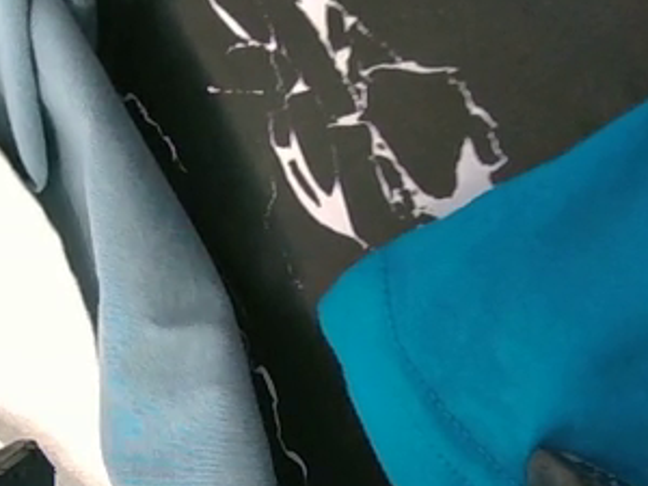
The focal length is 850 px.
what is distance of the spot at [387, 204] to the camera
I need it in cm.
That's 16.0 centimetres.
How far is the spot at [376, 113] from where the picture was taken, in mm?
It's roughly 155 millimetres from the lens.
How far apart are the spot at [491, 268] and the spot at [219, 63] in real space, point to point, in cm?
That's roughly 8.1 centimetres.
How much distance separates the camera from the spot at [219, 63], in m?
Depth: 0.185 metres.
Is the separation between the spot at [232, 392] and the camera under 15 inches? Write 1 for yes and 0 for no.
1
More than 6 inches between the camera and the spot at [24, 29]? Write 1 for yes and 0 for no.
1
